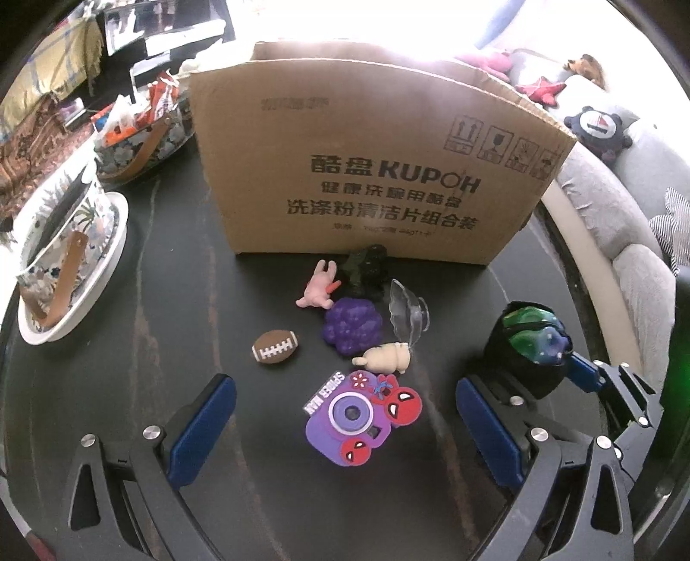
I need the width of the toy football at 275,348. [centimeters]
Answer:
2.1
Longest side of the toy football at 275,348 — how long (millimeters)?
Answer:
29
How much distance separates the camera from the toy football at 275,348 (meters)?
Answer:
0.157
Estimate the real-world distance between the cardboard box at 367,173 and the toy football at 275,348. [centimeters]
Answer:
11.7
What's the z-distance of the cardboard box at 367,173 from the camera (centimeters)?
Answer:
14.2
